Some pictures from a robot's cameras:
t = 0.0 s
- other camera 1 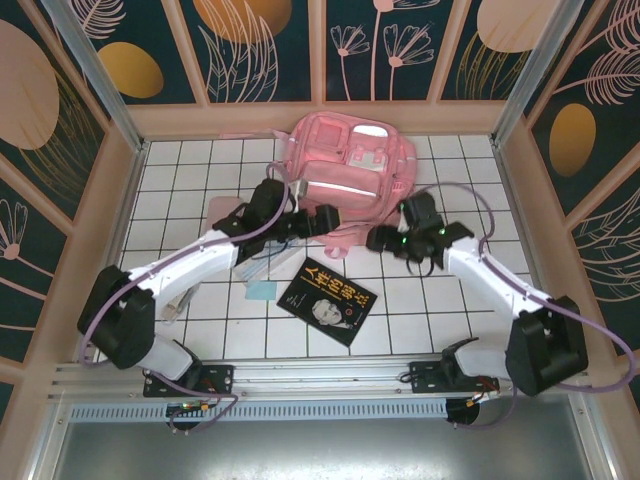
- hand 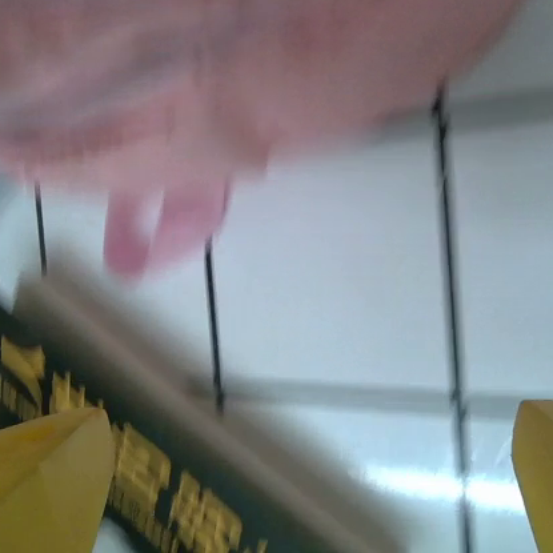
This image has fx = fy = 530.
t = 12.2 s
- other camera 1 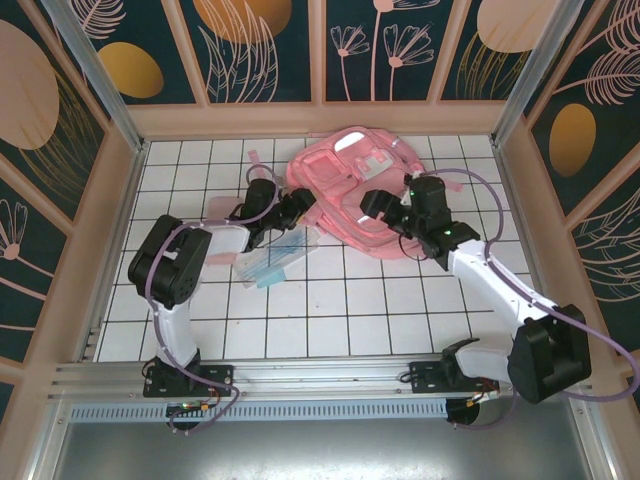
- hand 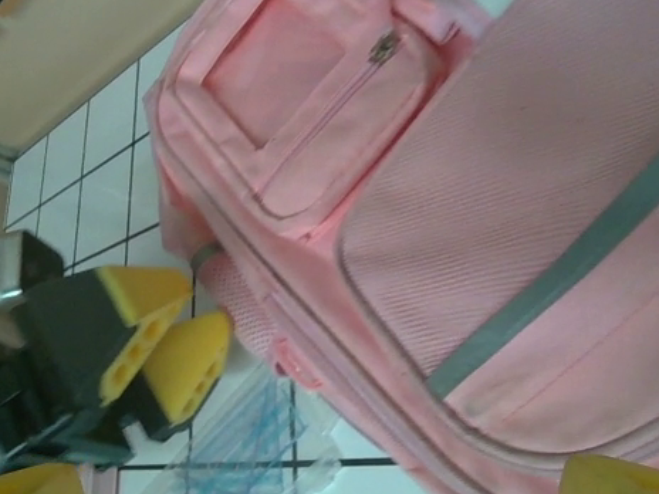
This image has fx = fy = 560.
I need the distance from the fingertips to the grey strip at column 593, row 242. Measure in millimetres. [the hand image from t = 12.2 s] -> 128 mm.
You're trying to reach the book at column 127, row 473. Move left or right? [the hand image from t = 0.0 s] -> Left.
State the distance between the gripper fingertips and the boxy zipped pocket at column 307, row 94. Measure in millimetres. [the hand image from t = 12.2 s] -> 230 mm.
